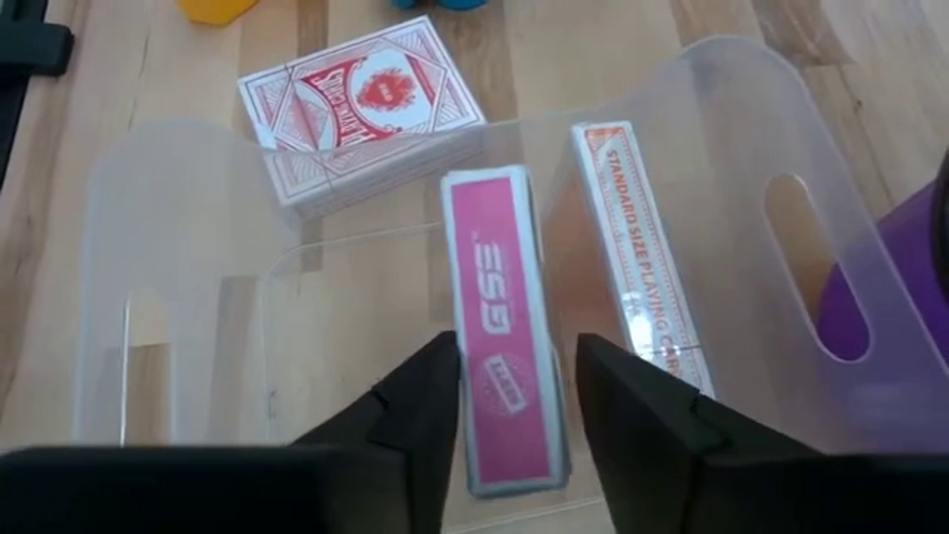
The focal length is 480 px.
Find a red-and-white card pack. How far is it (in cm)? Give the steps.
Location: (377, 89)
Edge pixels: (274, 148), (461, 81)
Size in pixels = sqrt((461 - 274)^2 + (148 - 81)^2) = 199 px
Actual size: about 8.4 cm
Distance from the camera = focal length * actual size / size in pixels = 480 * 8.4 / 199 = 20.3 cm
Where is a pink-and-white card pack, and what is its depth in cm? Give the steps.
Location: (519, 465)
Edge pixels: (490, 170), (520, 493)
Size in pixels = sqrt((520 - 490)^2 + (493 - 170)^2) = 324 px
Actual size: about 6.8 cm
Distance from the camera = focal length * actual size / size in pixels = 480 * 6.8 / 324 = 10.1 cm
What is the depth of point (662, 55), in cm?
23.8
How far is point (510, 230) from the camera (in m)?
0.106
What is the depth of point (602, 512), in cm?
17.3
